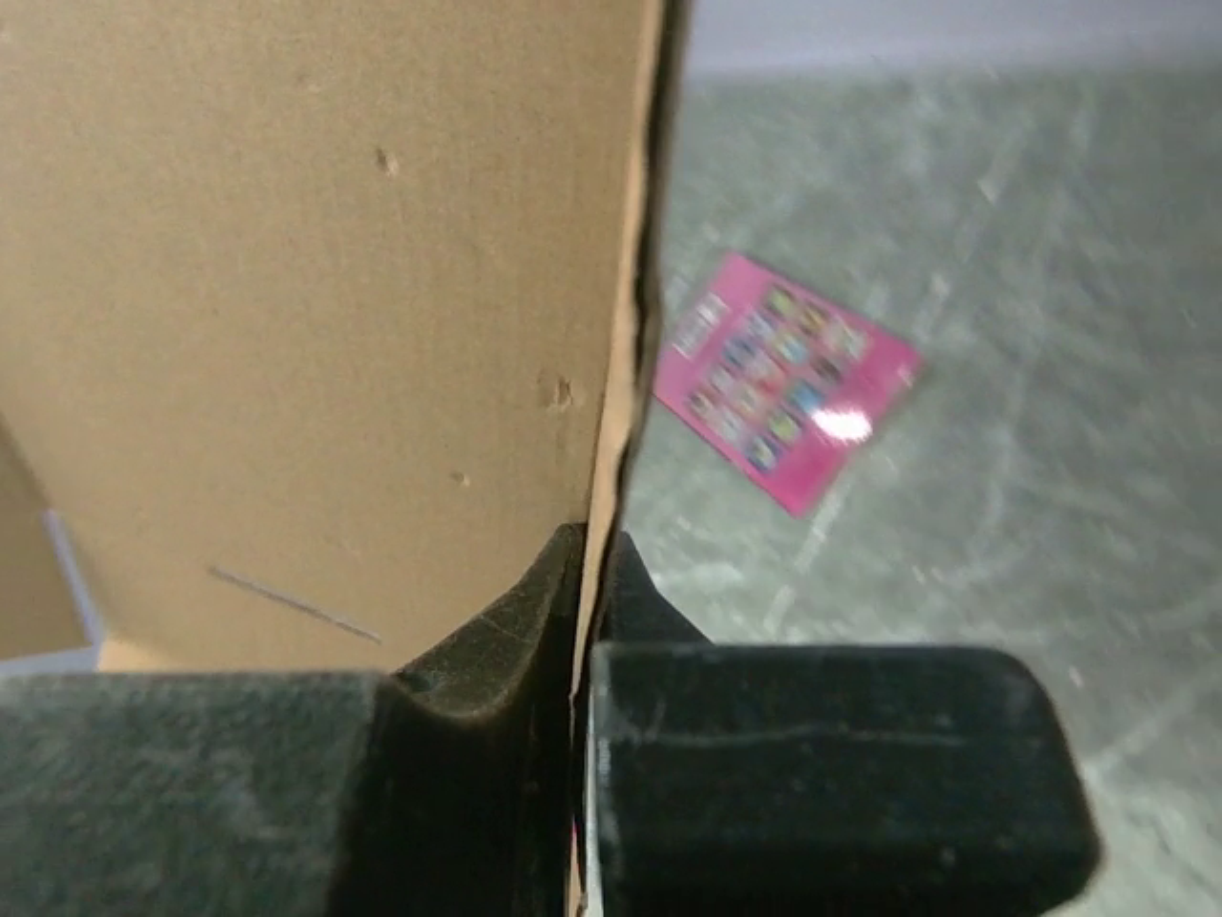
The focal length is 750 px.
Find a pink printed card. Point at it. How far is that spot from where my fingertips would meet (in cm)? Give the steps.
Where the fingertips would meet: at (609, 538), depth: about 14.9 cm
Pink printed card: at (783, 377), depth: about 53.1 cm
Forward = object depth - fingertip depth = 53.1 - 14.9 = 38.2 cm
Right of the fingertips: about 11.5 cm
Down from the fingertips: about -7.0 cm
Total distance = sqrt(forward^2 + right^2 + down^2) = sqrt(38.2^2 + 11.5^2 + (-7.0)^2) = 40.5 cm
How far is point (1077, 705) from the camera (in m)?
0.36
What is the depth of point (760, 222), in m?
0.61
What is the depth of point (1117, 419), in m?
0.39
